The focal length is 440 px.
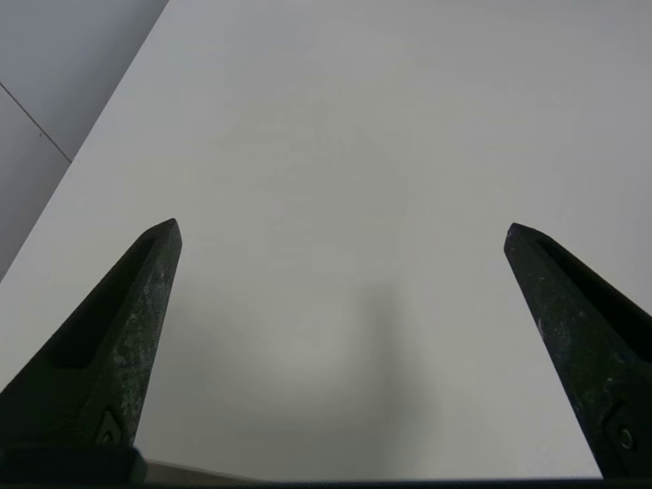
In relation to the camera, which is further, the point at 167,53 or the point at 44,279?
the point at 167,53

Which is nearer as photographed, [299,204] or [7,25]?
[299,204]

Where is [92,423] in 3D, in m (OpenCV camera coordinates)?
(-0.038, 0.029, 0.068)

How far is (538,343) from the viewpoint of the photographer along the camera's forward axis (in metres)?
0.188

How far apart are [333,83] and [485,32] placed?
0.369 feet

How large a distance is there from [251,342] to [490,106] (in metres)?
0.197

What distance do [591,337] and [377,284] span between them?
0.131 metres

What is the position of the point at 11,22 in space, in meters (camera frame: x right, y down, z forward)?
(-0.208, -0.147, 0.281)

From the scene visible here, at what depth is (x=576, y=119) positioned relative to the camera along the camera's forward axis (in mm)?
253

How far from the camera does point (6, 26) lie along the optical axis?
0.278 m

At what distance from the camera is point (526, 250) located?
0.111 meters

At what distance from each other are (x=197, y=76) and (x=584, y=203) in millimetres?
275

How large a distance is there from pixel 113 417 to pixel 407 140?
0.226 m

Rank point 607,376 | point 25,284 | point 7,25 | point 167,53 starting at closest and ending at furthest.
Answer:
point 607,376 → point 25,284 → point 7,25 → point 167,53

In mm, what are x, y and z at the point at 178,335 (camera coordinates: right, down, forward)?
(-73, 45, 214)

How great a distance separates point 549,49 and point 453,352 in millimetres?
218

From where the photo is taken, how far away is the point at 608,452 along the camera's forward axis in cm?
8.2

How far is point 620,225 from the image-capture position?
0.698 ft

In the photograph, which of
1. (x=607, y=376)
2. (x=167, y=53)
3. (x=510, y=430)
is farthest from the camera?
(x=167, y=53)

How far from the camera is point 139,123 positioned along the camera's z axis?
1.020 ft

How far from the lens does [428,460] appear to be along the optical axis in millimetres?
170

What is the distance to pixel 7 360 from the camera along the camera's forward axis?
220mm

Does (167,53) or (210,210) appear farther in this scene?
(167,53)
